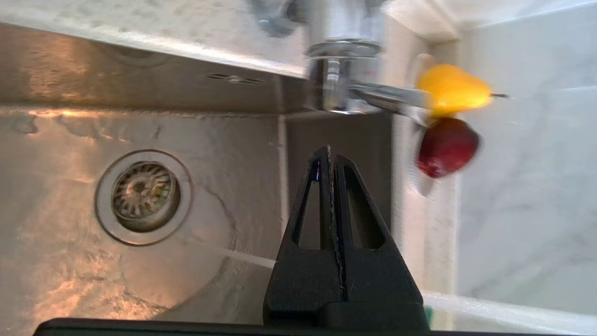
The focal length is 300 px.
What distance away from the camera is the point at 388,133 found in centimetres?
42.5

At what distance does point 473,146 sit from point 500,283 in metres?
0.234

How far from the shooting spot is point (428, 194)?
1.532ft

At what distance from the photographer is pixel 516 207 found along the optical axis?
44.6cm

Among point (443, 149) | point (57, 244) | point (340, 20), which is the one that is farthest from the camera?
point (443, 149)

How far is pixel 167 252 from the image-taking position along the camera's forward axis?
38.2cm

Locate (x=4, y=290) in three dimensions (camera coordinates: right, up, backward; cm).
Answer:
(-25.4, -10.3, -25.7)

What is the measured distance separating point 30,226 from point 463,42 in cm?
59.3

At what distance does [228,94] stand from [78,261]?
23.2 centimetres

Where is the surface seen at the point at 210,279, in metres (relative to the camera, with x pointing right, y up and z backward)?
(-0.127, -0.153, -0.427)

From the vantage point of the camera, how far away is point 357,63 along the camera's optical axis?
0.175 meters

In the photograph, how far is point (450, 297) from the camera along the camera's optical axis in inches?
20.21

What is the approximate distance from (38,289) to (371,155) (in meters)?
0.408

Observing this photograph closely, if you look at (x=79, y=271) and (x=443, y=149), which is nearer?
(x=79, y=271)

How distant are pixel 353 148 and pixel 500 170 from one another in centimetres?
22.4

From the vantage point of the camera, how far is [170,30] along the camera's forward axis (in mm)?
157

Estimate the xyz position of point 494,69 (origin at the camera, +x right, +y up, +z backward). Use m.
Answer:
(0.288, 0.152, -0.446)

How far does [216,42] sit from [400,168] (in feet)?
1.053

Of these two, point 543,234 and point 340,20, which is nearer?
point 340,20

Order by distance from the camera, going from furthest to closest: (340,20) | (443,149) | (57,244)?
(443,149) → (57,244) → (340,20)

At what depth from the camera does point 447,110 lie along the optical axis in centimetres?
41.7

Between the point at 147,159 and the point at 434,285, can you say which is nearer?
the point at 147,159

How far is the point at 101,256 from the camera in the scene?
32.8 centimetres
